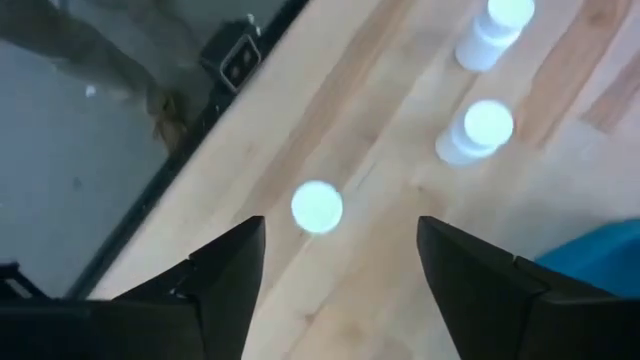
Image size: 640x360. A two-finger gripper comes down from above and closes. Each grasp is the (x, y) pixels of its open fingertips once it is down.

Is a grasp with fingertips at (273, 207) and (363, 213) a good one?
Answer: Yes

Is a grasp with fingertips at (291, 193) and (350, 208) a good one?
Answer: Yes

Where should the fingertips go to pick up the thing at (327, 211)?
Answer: [[294, 235], [342, 183]]

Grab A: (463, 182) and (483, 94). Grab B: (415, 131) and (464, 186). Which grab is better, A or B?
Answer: A

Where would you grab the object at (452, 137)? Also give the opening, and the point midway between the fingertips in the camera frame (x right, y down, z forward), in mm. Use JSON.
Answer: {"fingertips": [[448, 108], [494, 166]], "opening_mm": 59, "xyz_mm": [125, -35, 266]}

